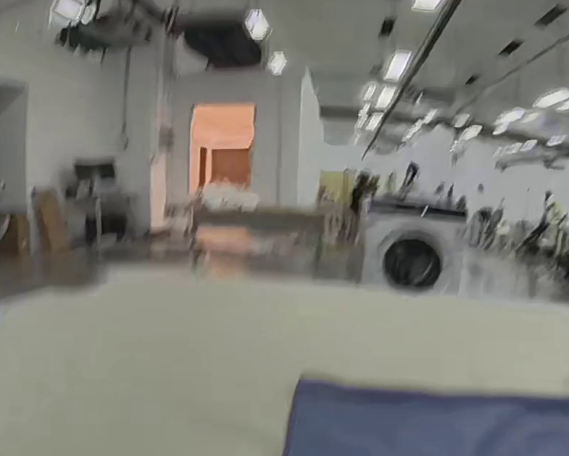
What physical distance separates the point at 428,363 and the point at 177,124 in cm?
745.2

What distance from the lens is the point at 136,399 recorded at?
450 millimetres

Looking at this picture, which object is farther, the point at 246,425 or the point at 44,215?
the point at 44,215

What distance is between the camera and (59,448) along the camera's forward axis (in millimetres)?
334

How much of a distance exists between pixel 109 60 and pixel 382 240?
20.914 ft

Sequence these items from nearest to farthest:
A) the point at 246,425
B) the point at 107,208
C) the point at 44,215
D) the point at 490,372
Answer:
1. the point at 246,425
2. the point at 490,372
3. the point at 44,215
4. the point at 107,208

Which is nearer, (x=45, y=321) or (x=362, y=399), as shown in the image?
(x=362, y=399)

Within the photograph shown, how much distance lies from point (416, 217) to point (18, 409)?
2.158m

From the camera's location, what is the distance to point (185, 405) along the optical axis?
17.58 inches

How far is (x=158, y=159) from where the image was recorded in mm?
6999

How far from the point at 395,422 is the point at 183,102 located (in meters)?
7.628

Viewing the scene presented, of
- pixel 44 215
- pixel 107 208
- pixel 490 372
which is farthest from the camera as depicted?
pixel 107 208

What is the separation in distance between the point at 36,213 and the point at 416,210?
16.205ft

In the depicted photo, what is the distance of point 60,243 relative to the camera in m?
5.260

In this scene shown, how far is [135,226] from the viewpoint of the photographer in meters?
6.746

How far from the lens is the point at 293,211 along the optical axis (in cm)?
229.2

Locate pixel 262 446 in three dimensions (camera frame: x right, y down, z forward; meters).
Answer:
(-0.023, 0.221, 0.376)

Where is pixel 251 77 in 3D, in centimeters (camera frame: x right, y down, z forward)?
(-56.9, -273.7, 720.8)

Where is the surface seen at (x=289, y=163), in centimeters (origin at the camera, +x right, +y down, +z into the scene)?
(8.8, -114.8, 723.6)

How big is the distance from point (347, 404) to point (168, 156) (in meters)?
7.426

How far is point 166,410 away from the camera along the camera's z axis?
0.429 meters

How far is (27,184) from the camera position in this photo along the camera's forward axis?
4871 mm

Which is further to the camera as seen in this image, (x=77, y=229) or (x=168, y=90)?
(x=168, y=90)
